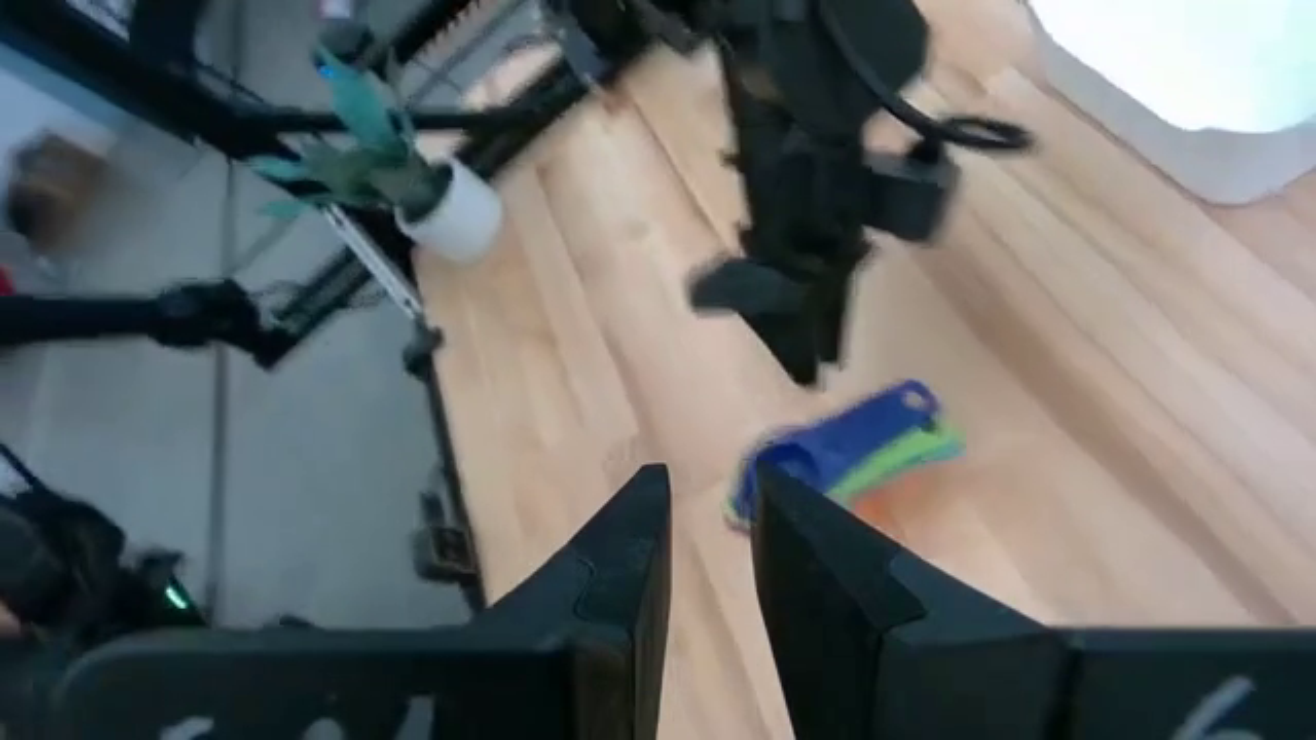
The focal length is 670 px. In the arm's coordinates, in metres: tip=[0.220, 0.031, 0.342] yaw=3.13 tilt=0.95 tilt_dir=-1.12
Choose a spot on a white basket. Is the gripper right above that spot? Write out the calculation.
White basket: pixel (1236, 151)
Where the gripper would land: (993, 634)
Error right in the picture ≈ 0.173 m
Error up in the picture ≈ 0.230 m
Picture right, in the arm's axes = (cos(yaw), sin(yaw)) = (cos(3.13), sin(3.13)) = (-1.000, 0.012)
Picture up, in the arm's axes = (-sin(yaw), cos(yaw)) = (-0.012, -1.000)
Move = error right × picture right + error up × picture up = 0.173 × (-1.000, 0.012) + 0.230 × (-0.012, -1.000) = (-0.176, -0.228) m
New position = tip + move = (0.220, 0.031) + (-0.176, -0.228) = (0.044, -0.197) m
Distance to move = √((-0.176)² + (-0.228)²) = 0.288 m
Lined up (within 0.02 m)? 0.288 ≥ 0.02, so no
